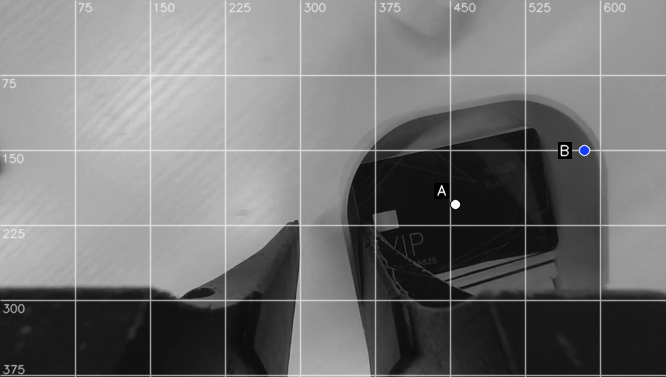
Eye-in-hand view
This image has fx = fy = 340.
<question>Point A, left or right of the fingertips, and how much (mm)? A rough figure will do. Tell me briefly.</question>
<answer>For point A: 61 mm to the right.</answer>
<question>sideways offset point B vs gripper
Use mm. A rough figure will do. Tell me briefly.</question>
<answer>Approximately 119 mm to the right.</answer>
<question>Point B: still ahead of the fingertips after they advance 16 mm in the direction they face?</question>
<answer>yep</answer>
